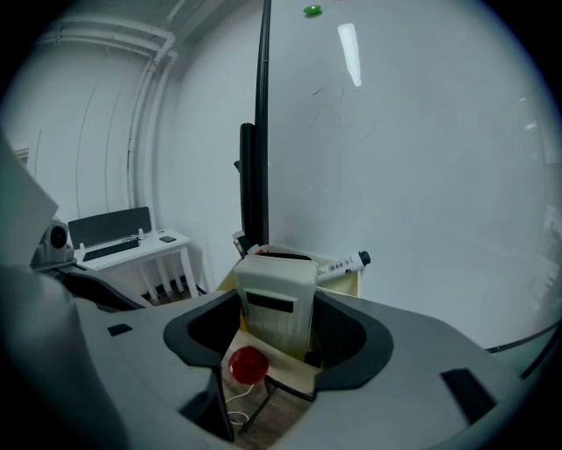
[request] How far is pixel (322, 263) from where the picture was taken?
[reply] 142mm
[request] I'm trying to tell which is farther from the camera, the white eraser at (274, 301) or the marker at (343, 264).
[reply] The marker
[request] i need the depth for the box at (347, 283)
[reply] 112mm
[request] Compute the depth of pixel (378, 309) in camera coordinates.
[reply] 50mm
[request] Report the depth value at pixel (225, 138).
[reply] 664mm
[request] How far is pixel (266, 113) from me, looking through this camera?
[reply] 142mm
[request] I need to know which of pixel (262, 130) and pixel (339, 167) is farther from the camera.
[reply] Pixel (262, 130)
[request] Tell me if pixel (270, 168) is beyond 300mm from the camera. True or false?
[reply] False
